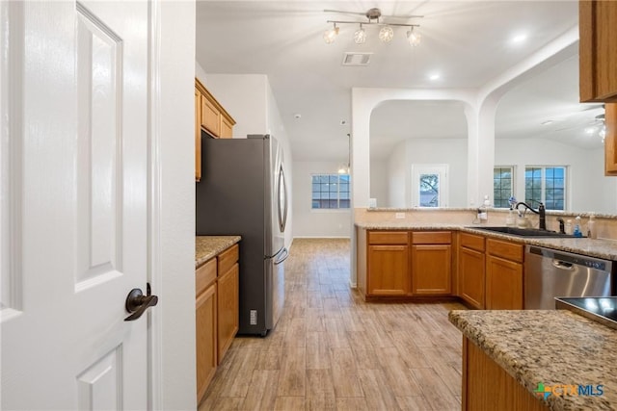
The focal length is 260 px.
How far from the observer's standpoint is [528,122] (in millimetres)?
5391

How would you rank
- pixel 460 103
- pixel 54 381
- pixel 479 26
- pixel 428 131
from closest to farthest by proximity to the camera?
pixel 54 381
pixel 479 26
pixel 460 103
pixel 428 131

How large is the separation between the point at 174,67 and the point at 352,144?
113 inches

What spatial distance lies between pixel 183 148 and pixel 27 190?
62 centimetres

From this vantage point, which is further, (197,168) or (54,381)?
(197,168)

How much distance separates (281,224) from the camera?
8.62ft

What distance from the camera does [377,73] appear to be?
126 inches

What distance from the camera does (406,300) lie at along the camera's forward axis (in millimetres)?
3088

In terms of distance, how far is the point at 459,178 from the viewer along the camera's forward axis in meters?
6.70

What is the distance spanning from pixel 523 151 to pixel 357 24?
6610 mm

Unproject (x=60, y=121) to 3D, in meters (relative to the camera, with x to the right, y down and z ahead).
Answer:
(-0.50, -0.17, 0.53)

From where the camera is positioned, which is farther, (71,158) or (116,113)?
(116,113)

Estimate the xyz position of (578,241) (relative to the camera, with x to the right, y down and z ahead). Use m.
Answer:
(2.08, 0.27, 2.03)

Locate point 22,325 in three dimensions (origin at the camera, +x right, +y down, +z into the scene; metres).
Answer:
(-0.49, 0.21, 0.45)

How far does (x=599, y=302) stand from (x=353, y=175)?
2.99 meters

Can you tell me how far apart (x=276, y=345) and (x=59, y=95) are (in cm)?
213

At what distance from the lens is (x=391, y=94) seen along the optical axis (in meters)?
3.63

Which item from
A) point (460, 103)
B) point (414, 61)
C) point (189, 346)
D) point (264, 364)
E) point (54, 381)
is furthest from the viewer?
point (460, 103)

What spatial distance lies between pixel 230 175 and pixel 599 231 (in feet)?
10.0

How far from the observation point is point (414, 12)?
2178 mm

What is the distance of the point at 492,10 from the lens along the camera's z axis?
7.07 feet

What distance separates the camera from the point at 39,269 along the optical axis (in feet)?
1.58

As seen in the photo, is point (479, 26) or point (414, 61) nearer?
point (479, 26)
